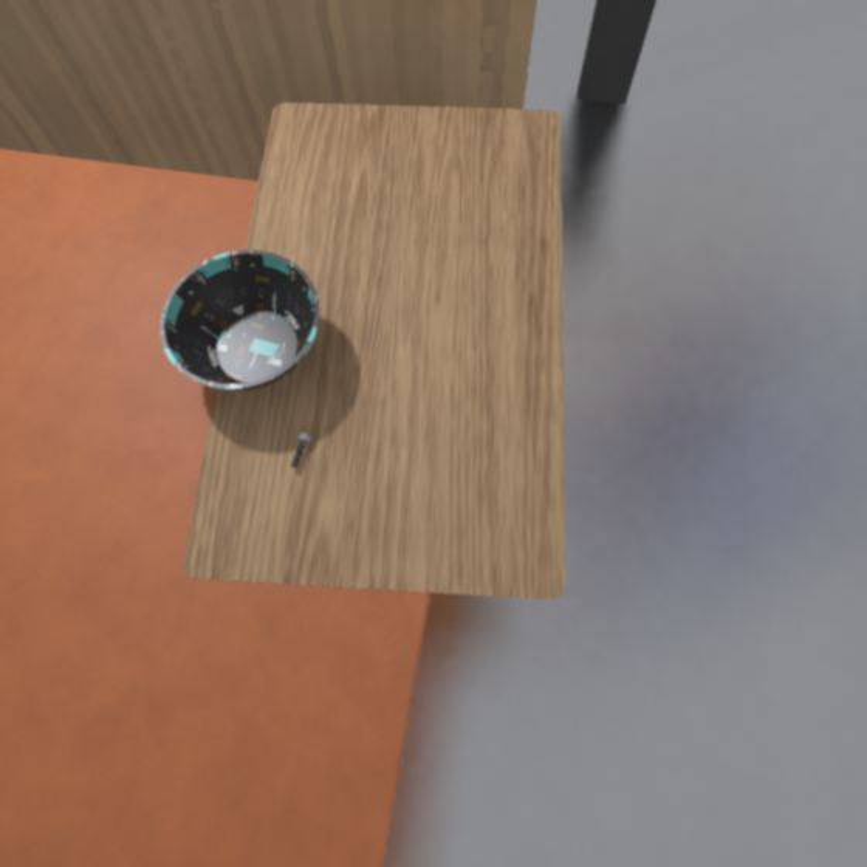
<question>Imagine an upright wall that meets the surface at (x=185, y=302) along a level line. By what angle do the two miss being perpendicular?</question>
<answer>Around 68°.</answer>
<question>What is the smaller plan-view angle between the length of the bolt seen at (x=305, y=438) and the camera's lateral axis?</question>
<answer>Around 75°.</answer>
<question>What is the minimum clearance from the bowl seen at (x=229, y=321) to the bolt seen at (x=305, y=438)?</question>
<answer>Around 6.1 cm.</answer>
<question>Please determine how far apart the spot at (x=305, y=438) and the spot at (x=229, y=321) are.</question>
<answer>Around 18.6 cm.</answer>
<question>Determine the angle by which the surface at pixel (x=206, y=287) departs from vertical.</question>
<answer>Around 25°.</answer>
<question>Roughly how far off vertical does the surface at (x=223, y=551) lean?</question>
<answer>Around 90°.</answer>
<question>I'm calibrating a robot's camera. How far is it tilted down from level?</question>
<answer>Around 69°.</answer>
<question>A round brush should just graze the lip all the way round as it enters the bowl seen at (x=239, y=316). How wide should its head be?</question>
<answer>Around 16.5 cm.</answer>
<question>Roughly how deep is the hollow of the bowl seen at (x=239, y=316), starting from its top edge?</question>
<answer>Around 6.8 cm.</answer>
